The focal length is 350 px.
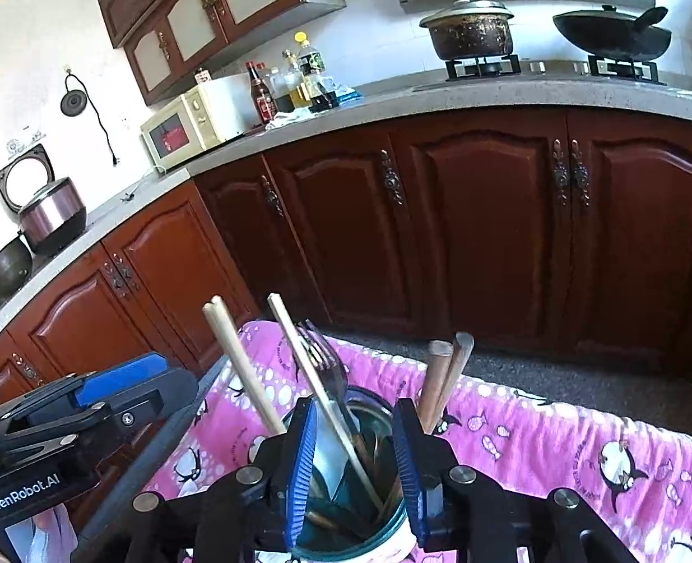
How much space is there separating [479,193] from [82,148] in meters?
1.645

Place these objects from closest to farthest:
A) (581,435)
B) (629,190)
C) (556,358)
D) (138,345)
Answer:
(581,435) < (629,190) < (556,358) < (138,345)

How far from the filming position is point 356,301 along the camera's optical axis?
3.845ft

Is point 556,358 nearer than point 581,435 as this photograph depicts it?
No

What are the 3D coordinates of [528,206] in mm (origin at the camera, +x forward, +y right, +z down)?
(688, 406, -178)

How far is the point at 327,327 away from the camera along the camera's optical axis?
133.3 centimetres

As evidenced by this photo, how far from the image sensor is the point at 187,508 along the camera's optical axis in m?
0.063

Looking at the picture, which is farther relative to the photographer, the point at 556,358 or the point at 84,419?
the point at 556,358

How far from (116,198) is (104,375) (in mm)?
1553

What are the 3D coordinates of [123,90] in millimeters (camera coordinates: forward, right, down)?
(1298, -1119, -1017)

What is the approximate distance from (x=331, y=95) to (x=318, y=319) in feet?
2.699

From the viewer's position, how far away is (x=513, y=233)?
747 millimetres

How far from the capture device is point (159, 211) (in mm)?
1082

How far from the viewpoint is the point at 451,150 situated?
707 millimetres

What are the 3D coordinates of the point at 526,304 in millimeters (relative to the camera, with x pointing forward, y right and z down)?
(837, 483, 50)

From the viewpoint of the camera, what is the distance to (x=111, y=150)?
4.289 feet

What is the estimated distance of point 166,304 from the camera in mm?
1123

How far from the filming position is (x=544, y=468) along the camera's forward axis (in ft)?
0.764

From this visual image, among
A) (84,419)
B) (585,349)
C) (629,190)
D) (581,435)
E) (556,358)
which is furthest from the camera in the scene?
(556,358)

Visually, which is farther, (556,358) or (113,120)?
(113,120)

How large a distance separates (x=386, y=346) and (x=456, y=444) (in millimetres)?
903

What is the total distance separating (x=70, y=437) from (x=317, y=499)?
0.209 m

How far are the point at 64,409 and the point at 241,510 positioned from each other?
156mm
